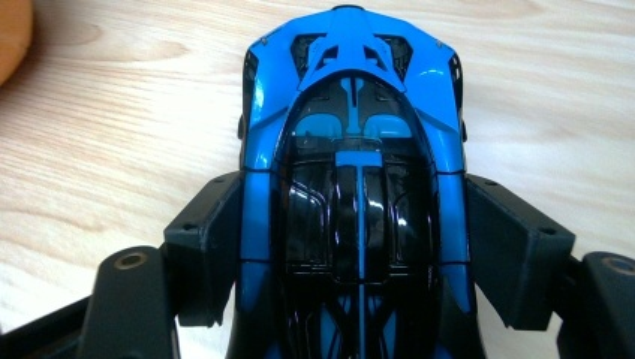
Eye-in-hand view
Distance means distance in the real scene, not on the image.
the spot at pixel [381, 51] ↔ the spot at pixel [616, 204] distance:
12 cm
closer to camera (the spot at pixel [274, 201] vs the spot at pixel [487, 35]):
the spot at pixel [274, 201]
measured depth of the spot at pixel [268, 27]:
16 cm
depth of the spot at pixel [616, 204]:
13 cm
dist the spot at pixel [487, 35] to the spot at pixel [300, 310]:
15 cm
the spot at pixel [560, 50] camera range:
15 cm
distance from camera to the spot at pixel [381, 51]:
9 cm
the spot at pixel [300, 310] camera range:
8 cm
